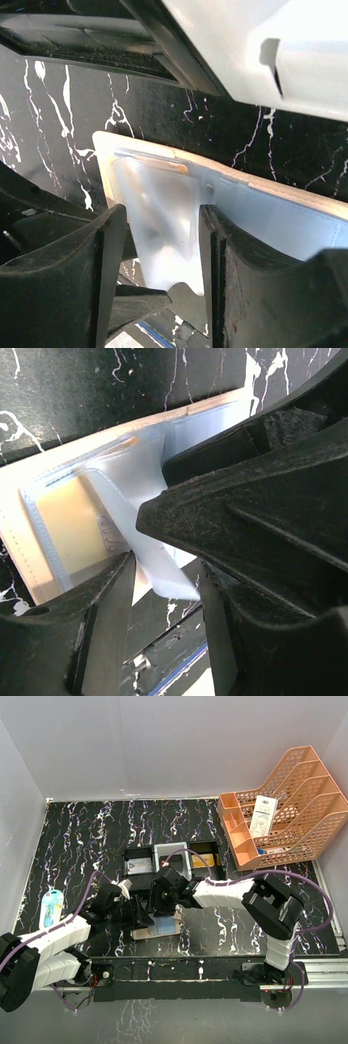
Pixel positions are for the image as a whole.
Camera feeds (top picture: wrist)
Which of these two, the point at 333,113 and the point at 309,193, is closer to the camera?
the point at 333,113

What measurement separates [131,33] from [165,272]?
0.166m

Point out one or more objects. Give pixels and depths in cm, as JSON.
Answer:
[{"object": "pale silvery grey-blue card", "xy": [163, 225], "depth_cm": 17.8}]

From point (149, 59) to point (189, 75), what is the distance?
21 mm

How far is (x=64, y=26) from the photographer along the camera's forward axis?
3.66 inches

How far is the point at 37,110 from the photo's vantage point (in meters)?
0.221

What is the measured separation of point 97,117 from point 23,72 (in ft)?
0.252

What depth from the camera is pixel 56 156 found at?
23.8 cm

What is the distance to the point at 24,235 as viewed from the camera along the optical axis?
167 millimetres

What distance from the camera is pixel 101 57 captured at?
106 mm

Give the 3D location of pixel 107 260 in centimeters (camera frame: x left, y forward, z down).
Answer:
(2.6, 11.1, 3.4)

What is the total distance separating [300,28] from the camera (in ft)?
0.167

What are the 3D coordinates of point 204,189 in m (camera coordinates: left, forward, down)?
(-0.015, 0.145, 0.008)

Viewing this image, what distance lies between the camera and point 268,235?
134 mm

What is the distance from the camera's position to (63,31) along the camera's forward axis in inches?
3.78

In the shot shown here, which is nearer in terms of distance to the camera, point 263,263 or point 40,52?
point 263,263

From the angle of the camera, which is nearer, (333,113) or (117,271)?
(333,113)

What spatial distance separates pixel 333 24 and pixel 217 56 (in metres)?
0.022
